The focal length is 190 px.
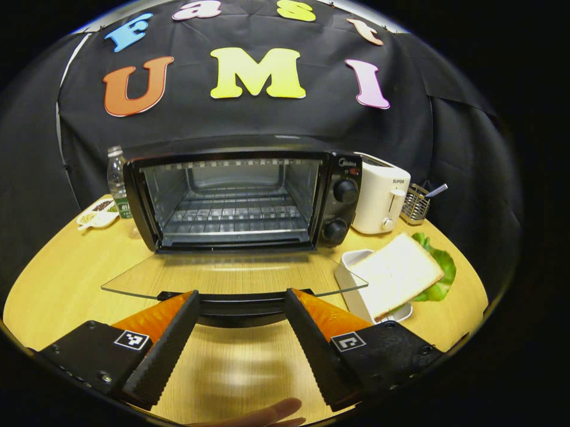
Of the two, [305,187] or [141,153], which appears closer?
[305,187]

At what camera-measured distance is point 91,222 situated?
0.995 ft

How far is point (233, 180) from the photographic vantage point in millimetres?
461

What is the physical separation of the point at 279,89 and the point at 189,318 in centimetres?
74.8

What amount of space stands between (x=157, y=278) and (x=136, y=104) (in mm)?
711

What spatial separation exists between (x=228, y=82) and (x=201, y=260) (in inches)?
26.25

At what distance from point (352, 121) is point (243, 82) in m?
0.446

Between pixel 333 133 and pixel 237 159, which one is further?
pixel 333 133

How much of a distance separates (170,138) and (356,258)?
0.702m

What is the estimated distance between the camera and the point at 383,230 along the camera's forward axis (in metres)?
0.381

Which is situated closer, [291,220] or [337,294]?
[337,294]

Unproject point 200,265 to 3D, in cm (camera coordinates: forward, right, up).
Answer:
(28.0, -13.5, -9.8)

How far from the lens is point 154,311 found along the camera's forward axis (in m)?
0.085

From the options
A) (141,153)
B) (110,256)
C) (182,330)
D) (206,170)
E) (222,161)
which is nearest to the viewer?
(182,330)

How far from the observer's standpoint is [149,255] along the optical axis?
0.914 feet

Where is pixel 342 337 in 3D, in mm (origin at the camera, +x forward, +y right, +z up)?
(71, 32, -67)

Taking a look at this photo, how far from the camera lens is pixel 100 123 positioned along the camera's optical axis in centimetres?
39.3

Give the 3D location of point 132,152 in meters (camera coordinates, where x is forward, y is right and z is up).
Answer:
(0.513, -0.559, 0.279)

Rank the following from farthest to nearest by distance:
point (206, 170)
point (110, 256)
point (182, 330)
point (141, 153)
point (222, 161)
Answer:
point (141, 153), point (206, 170), point (110, 256), point (222, 161), point (182, 330)

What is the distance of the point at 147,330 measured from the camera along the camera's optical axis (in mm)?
64

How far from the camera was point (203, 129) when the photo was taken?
0.568 meters

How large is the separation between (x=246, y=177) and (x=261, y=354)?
426mm

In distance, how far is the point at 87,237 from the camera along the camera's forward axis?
27.5cm
